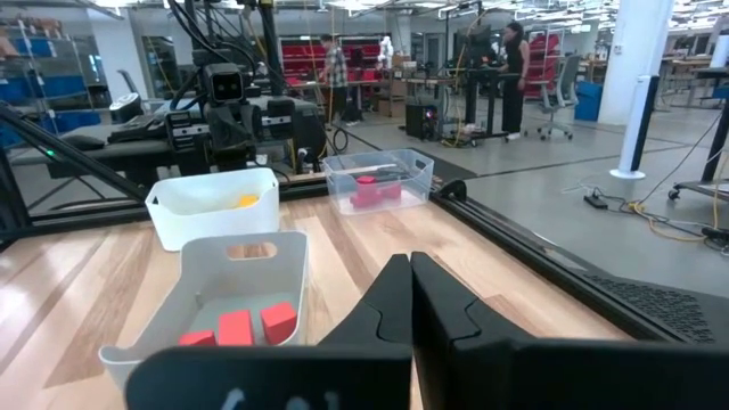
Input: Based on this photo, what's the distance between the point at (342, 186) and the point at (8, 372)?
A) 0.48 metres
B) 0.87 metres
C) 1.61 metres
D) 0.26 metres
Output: A
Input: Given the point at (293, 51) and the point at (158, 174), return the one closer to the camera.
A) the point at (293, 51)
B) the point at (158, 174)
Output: B
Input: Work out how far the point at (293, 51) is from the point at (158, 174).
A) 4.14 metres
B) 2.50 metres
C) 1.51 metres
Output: A
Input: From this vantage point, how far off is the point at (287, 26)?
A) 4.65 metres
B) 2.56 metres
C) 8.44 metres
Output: A
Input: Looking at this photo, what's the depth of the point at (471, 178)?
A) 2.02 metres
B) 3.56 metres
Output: B
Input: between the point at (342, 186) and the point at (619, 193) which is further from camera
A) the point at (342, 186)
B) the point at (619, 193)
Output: B
